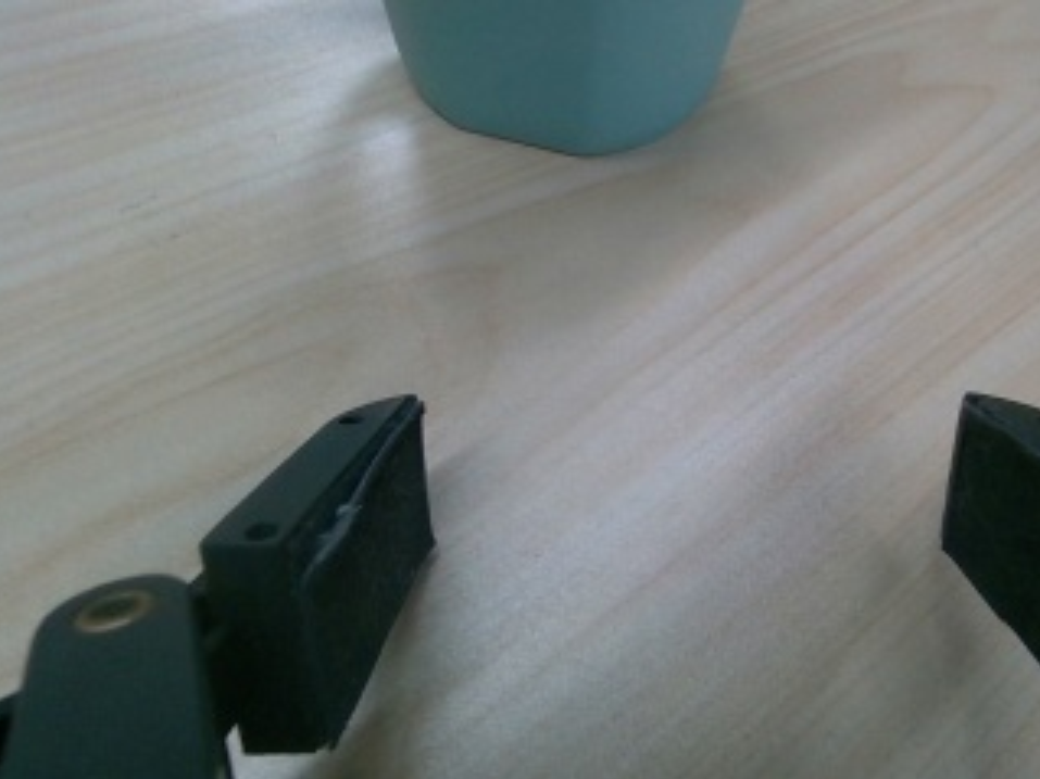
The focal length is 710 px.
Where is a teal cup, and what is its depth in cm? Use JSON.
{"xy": [575, 76], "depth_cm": 12.9}
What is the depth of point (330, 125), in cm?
14.4
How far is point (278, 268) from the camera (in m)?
0.125
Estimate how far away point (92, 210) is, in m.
0.127
